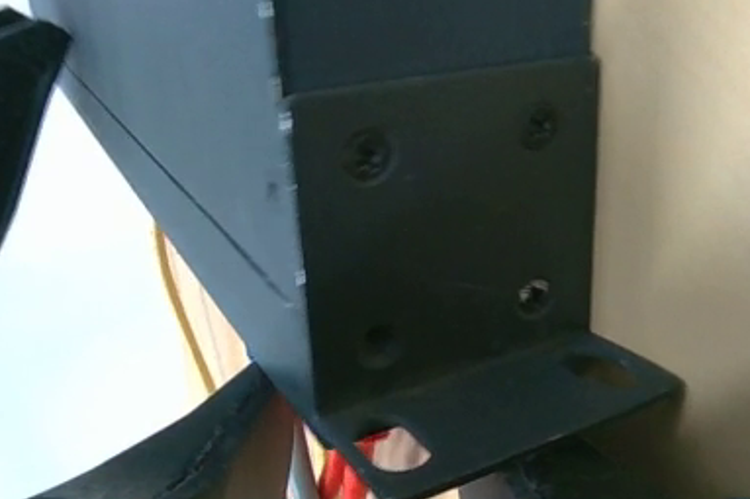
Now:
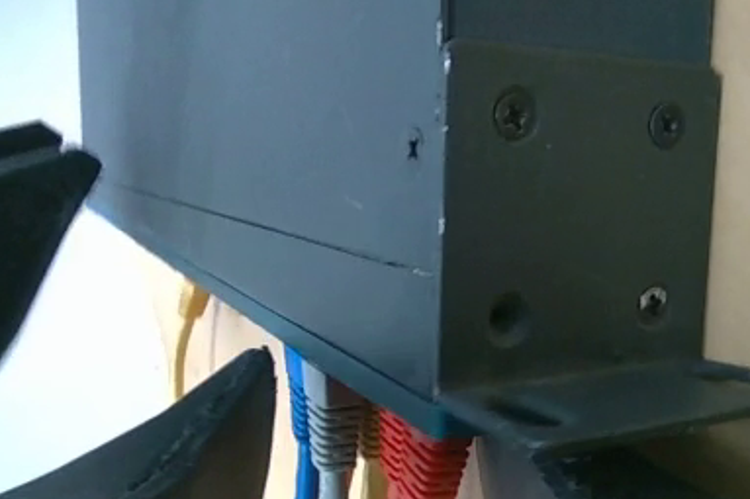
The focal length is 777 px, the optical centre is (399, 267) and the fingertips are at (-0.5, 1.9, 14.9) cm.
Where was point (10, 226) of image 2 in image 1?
out of view
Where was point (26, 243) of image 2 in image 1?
[7, 121]
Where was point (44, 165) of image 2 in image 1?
[11, 38]
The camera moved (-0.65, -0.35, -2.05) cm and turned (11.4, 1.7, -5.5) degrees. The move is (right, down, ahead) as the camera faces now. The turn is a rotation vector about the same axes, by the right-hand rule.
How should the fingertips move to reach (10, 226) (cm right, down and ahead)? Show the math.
Match in image 1: out of view, so can't triangulate
Estimated depth: about 24.9 cm
Right of the camera: about -12.6 cm
Down from the camera: about -1.4 cm
Offset = (right, down, depth) - fingertips = (-12.6, -1.4, 24.9) - (-0.5, 1.9, 14.9) = (-12.1, -3.3, 10.0) cm
Between the fingers? no
